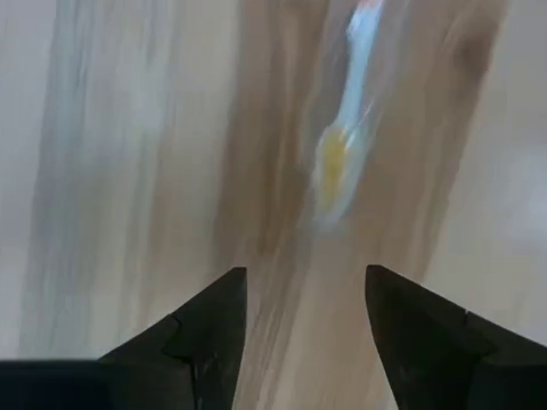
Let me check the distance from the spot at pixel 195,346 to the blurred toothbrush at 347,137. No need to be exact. Roughly 8cm.
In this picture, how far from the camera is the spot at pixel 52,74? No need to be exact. Roughly 10cm.
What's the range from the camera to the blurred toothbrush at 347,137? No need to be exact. Roughly 12cm.
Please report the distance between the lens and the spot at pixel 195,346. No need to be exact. Roughly 6cm.
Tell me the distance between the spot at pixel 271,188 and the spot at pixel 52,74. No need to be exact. Roughly 7cm.
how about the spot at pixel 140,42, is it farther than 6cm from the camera Yes.
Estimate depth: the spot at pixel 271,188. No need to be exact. Roughly 12cm.
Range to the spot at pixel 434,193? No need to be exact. Roughly 13cm.
